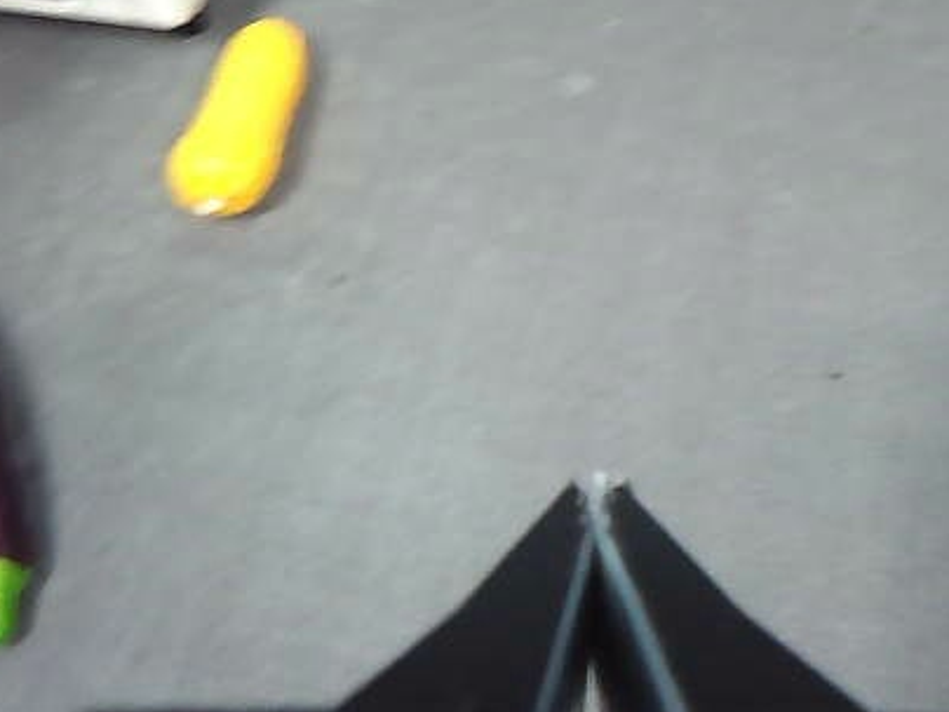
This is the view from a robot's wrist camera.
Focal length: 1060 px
Q: Can you estimate how wide the small yellow fruit near x=221, y=165 actually is? Use centimeters.
A: 4.5
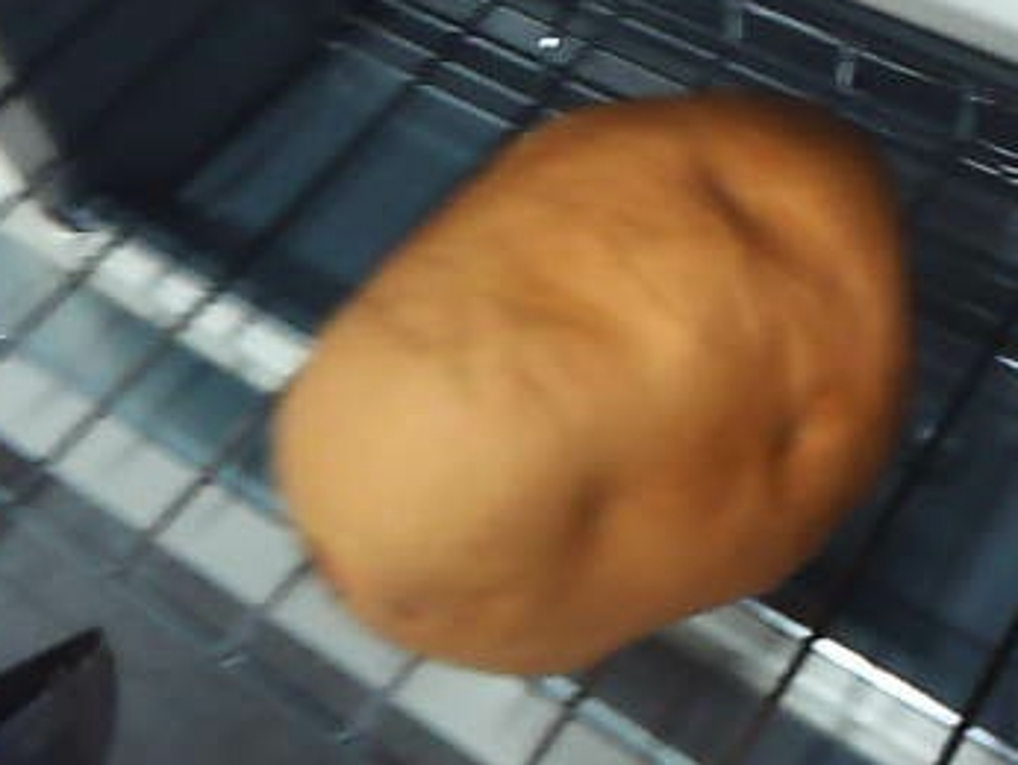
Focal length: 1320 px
Q: Can you estimate how wide the orange-brown potato near x=607, y=398 actually is? Use centimeters.
A: 8.0
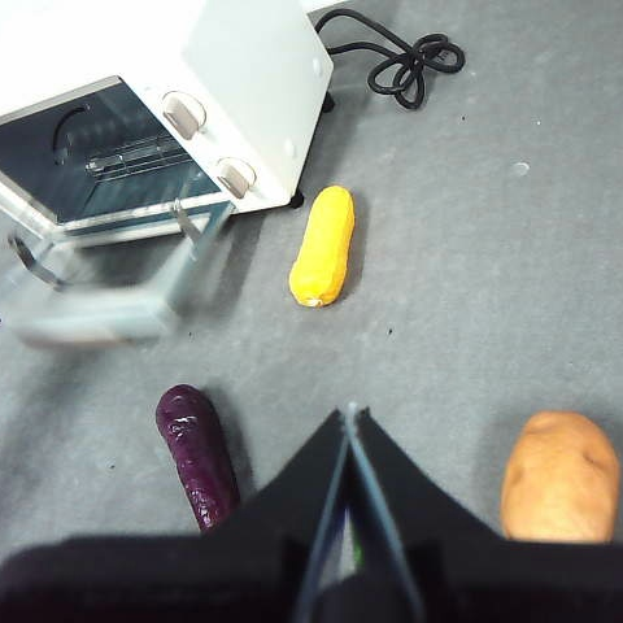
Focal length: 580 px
Q: Can you estimate how wide the small bumpy yellow fruit near x=319, y=269 actually is? Use centimeters.
A: 4.1
